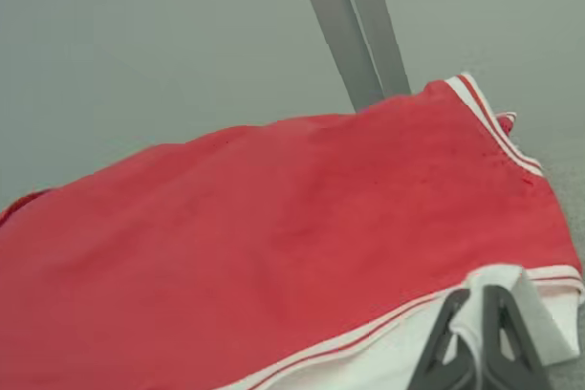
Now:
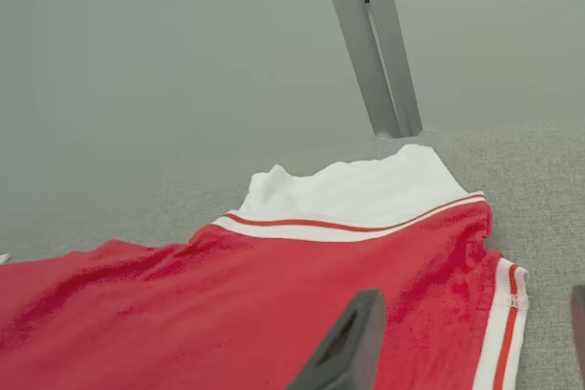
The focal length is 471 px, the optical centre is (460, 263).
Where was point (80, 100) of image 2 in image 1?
[20, 108]
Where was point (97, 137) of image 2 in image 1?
[46, 147]
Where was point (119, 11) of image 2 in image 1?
[43, 1]
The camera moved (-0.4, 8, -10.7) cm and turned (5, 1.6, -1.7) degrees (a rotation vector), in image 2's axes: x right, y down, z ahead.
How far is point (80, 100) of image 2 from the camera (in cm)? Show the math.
Match in image 1: (20, 108)
Lens distortion: too large to triangulate
Depth by eye ~ 69.5 cm
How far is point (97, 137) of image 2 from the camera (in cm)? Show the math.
Match in image 1: (46, 147)
Lens distortion: too large to triangulate
Depth by eye ~ 73.4 cm
